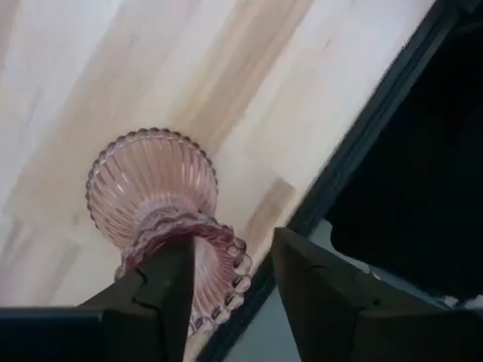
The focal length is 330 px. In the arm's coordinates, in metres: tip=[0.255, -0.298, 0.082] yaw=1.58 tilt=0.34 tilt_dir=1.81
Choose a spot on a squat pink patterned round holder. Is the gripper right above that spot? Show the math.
Squat pink patterned round holder: pixel (152, 184)
Where the gripper would land: (163, 169)
Error right in the picture: about -0.017 m
Error up in the picture: about 0.007 m (as if seen from straight overhead; perspective puts the point's pixel below the landing spot)
Picture right, in the arm's axes = (cos(yaw), sin(yaw)) = (cos(1.58), sin(1.58)) = (-0.009, 1.000)
Picture up, in the arm's axes = (-sin(yaw), cos(yaw)) = (-1.000, -0.009)
Move = error right * picture right + error up * picture up = -0.017 * (-0.009, 1.000) + 0.007 * (-1.000, -0.009) = (-0.007, -0.017) m
Goal = tip + move = (0.255, -0.298) + (-0.007, -0.017) = (0.248, -0.315) m
Distance to move = sqrt((-0.007)^2 + (-0.017)^2) = 0.018 m
Lined up (within 0.02 m)? 0.018 < 0.02, so yes
